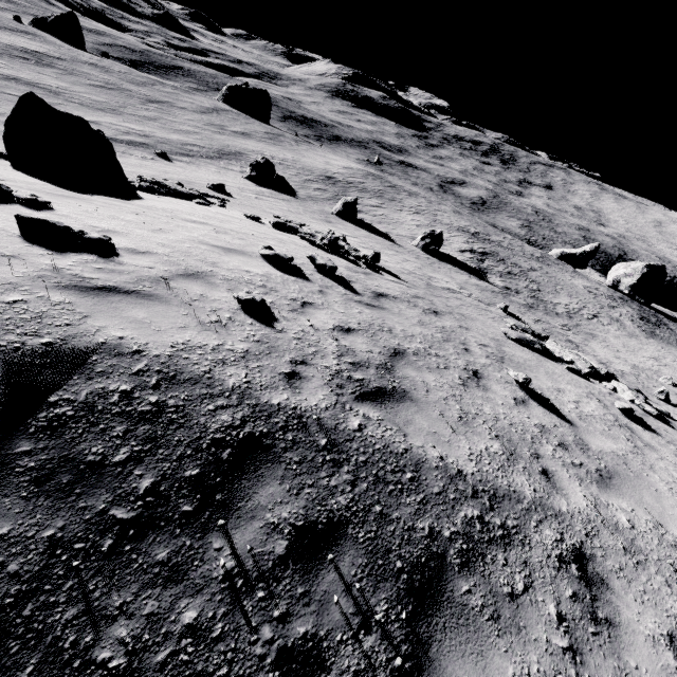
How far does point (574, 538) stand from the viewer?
423cm

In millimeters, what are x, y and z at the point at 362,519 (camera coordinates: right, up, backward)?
(240, -1830, -3414)

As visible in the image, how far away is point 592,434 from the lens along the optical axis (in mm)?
7102

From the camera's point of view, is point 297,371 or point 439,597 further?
point 297,371

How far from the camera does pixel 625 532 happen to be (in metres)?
4.57

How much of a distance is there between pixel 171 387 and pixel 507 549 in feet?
13.5

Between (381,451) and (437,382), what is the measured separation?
2.71 m

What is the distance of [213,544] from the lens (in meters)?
2.79

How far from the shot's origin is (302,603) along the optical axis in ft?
9.00

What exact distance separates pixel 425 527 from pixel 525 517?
1531 mm

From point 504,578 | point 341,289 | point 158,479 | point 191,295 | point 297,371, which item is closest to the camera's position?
point 158,479

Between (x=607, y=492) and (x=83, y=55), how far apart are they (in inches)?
4146

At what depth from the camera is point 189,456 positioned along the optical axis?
3.21 m

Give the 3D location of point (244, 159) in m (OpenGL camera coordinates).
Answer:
(-12.34, 23.64, -44.62)

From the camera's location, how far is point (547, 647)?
3.12m

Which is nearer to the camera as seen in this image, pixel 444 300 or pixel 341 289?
pixel 341 289

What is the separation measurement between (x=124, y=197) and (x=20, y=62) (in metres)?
67.3

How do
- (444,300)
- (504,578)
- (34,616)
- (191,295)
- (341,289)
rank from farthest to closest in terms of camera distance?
1. (444,300)
2. (341,289)
3. (191,295)
4. (504,578)
5. (34,616)

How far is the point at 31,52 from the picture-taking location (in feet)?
190

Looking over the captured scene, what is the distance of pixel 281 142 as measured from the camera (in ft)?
202

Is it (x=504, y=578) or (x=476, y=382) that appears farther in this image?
(x=476, y=382)

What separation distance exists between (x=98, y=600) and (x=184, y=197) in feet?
57.1

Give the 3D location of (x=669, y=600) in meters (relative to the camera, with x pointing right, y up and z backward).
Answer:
(3.85, -3.05, -3.95)
